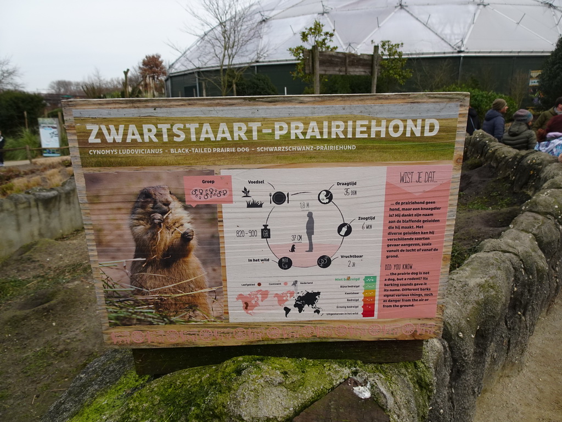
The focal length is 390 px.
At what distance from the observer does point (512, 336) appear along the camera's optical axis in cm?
321

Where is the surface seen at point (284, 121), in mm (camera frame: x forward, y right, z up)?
(1535, 12, 354)

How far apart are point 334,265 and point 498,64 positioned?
27.3 m

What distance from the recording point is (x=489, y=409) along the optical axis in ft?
9.84

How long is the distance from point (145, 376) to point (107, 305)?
563 millimetres

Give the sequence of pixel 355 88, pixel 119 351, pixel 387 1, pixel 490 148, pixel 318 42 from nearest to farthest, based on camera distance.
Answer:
1. pixel 119 351
2. pixel 490 148
3. pixel 318 42
4. pixel 355 88
5. pixel 387 1

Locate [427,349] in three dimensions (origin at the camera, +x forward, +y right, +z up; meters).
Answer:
(2.11, 0.79, -0.75)

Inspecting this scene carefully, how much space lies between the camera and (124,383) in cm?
205

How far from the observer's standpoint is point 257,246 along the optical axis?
1.68 meters

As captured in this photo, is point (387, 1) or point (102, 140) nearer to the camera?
point (102, 140)

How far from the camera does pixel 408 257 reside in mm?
1722

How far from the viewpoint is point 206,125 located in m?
1.53

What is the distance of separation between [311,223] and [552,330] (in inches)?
145

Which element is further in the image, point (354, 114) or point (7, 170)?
point (7, 170)

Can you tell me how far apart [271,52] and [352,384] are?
27.1 m

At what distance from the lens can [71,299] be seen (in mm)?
5477

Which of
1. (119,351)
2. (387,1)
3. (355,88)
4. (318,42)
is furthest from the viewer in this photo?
(387,1)

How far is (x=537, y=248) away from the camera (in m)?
3.57

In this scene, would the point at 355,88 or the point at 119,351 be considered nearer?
the point at 119,351

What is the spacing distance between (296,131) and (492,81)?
25.8 meters

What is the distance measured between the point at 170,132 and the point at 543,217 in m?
4.06

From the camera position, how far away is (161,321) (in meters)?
1.72

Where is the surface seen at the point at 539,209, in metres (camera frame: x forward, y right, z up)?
(4.20, 2.79, 0.01)
